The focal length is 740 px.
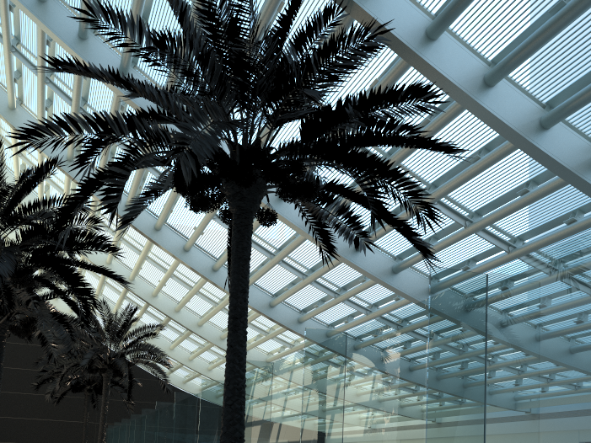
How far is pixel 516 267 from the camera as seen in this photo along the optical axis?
18.1 feet

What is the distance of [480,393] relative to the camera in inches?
219

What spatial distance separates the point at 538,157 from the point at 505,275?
5071 mm

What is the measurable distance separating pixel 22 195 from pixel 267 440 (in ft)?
21.7

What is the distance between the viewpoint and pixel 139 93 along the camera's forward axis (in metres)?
8.85

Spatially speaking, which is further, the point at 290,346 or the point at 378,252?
the point at 290,346

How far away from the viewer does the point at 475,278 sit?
584 cm

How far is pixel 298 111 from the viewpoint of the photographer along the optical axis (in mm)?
8567

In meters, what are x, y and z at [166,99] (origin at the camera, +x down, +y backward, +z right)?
(-1.34, -8.82, -1.46)

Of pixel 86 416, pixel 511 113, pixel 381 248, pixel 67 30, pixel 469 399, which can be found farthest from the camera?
pixel 86 416

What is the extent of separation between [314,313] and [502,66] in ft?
37.5

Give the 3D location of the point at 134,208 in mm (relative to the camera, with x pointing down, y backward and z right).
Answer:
(-167, -10559, -2250)

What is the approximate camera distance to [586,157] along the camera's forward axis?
10.3 meters

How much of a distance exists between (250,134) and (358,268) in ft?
23.5

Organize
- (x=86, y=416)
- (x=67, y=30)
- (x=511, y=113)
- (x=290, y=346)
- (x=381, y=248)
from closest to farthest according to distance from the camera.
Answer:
(x=511, y=113) < (x=67, y=30) < (x=381, y=248) < (x=290, y=346) < (x=86, y=416)

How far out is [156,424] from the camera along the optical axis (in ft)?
60.0

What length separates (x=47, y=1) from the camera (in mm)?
15039

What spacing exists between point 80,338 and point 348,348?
19.4m

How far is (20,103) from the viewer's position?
20606 millimetres

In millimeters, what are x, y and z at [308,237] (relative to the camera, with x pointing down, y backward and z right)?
(349, -15556, 262)

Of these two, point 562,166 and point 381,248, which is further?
point 381,248

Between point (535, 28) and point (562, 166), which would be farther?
point (562, 166)

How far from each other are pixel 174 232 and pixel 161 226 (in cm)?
57
